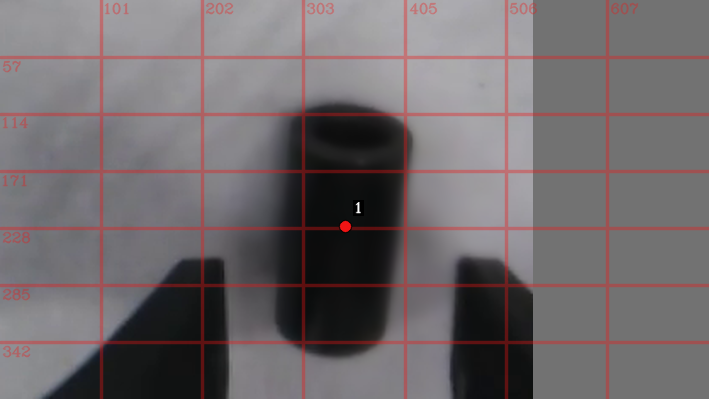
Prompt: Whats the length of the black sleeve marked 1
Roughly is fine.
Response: 4 centimeters

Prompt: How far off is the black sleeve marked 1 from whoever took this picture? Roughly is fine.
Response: 11 centimeters

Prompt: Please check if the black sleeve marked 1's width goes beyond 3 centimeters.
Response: no

